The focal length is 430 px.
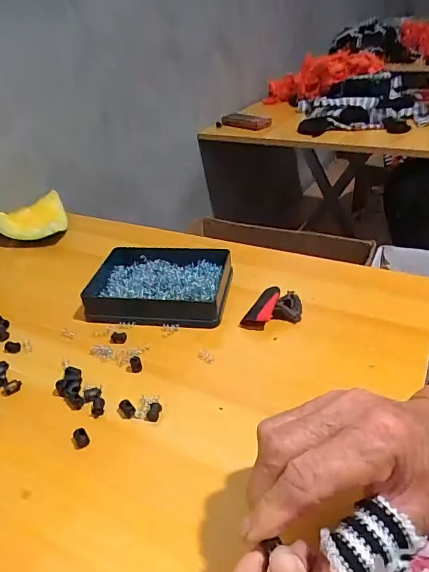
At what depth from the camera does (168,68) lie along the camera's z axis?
0.84 metres

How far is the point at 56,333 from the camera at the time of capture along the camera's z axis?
17.85 inches

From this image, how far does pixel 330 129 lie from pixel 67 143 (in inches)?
25.06

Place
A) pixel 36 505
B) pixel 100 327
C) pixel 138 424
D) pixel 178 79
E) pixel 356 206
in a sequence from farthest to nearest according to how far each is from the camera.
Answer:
pixel 356 206
pixel 178 79
pixel 100 327
pixel 138 424
pixel 36 505

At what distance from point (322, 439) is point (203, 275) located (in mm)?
304

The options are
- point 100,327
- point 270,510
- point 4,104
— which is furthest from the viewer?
point 4,104

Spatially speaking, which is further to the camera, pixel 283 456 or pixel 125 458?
pixel 125 458

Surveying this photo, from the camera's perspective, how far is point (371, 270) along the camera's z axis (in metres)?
0.51

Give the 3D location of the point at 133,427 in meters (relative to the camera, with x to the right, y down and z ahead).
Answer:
(-0.064, 0.113, 0.346)

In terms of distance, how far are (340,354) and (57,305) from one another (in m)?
0.31

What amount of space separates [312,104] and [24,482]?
43.77 inches

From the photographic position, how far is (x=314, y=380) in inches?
14.83

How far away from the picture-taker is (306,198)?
2.00 metres

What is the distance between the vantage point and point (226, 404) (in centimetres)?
35.7

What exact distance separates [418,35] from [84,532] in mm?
2330

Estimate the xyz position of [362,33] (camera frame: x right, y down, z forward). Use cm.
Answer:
(62.7, -106.6, 184.1)

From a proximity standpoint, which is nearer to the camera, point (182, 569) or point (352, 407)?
point (352, 407)

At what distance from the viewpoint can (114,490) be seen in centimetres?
30.4

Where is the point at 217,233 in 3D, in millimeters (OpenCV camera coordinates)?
(7, -139, 1161)

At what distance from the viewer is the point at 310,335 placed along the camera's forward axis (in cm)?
42.8

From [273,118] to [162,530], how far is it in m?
1.04

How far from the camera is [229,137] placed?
3.483 ft

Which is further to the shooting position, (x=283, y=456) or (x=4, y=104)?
(x=4, y=104)
